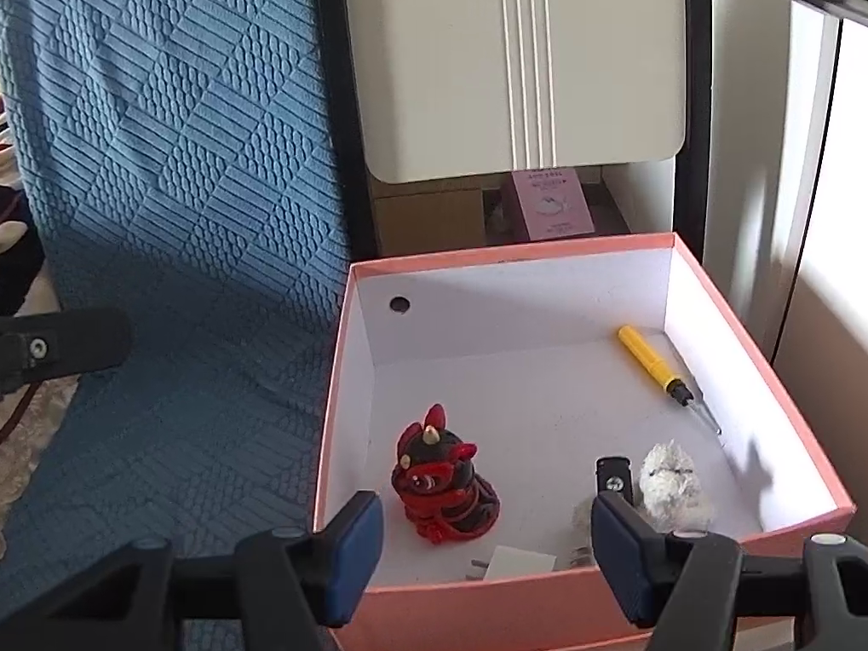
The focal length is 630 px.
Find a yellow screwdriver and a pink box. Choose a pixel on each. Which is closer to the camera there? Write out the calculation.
Yellow screwdriver: at (629, 337), depth ≈ 61.0 cm
Pink box: at (544, 203), depth ≈ 145.3 cm
Comparison: 61.0 < 145.3
Closer: yellow screwdriver
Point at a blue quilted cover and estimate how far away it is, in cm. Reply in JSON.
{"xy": [152, 10], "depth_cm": 44.8}
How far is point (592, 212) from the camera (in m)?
1.551
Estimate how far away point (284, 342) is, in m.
0.643
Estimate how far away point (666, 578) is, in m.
0.087
